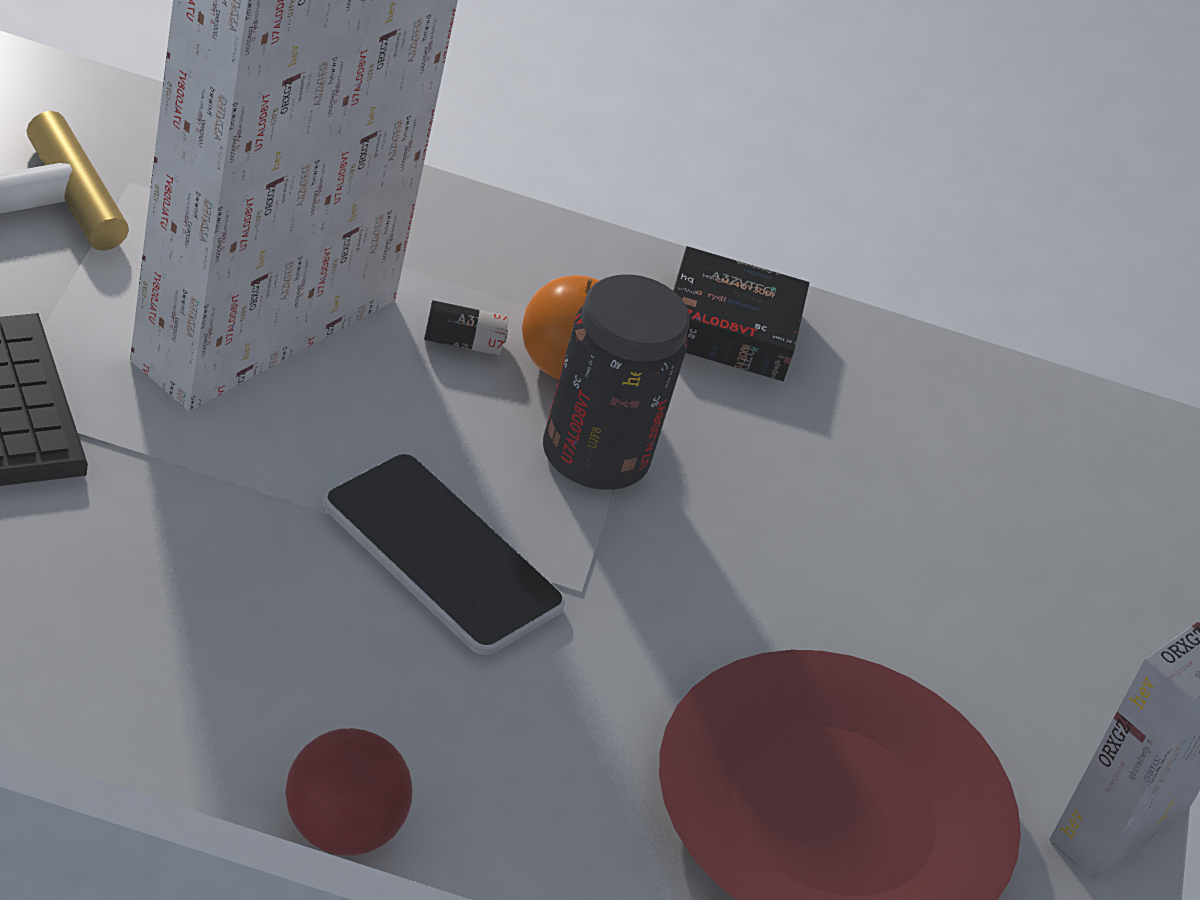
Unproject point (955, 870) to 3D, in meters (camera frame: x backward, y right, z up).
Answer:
(-1.521, 0.197, -0.234)

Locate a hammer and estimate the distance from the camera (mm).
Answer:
[64, 183], 1752 mm

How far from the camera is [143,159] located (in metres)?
1.820

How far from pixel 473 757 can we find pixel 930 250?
1549 mm

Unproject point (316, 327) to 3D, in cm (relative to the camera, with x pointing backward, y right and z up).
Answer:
(-171.4, -17.7, 7.7)

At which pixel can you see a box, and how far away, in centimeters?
(1139, 762), 148.6 centimeters

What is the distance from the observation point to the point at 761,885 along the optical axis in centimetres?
148.4

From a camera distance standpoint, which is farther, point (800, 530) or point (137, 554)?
point (800, 530)

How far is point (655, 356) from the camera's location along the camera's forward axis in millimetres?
1607

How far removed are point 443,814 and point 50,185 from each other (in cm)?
52.2

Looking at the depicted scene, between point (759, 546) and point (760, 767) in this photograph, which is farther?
point (759, 546)

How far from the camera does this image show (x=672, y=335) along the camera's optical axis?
1.609 m

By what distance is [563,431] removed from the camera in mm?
1662

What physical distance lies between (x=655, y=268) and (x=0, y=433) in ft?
1.558

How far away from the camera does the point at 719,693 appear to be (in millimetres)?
1570

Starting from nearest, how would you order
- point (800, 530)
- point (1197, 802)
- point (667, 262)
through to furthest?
point (800, 530) < point (667, 262) < point (1197, 802)

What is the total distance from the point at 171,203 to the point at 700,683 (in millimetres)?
411

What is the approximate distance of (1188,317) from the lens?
116.89 inches

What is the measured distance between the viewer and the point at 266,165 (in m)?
1.558
